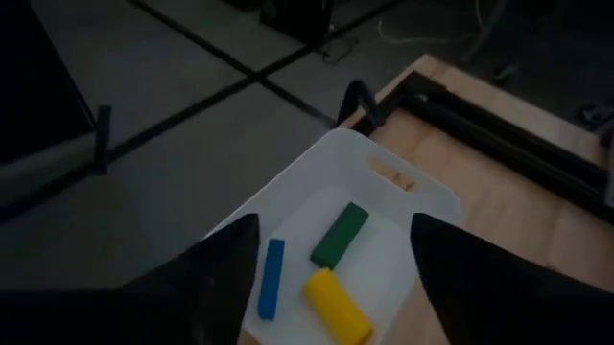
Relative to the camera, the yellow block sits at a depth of 248 mm.
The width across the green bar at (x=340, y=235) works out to 24 mm.
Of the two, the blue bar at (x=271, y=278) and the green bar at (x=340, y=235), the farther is the green bar.
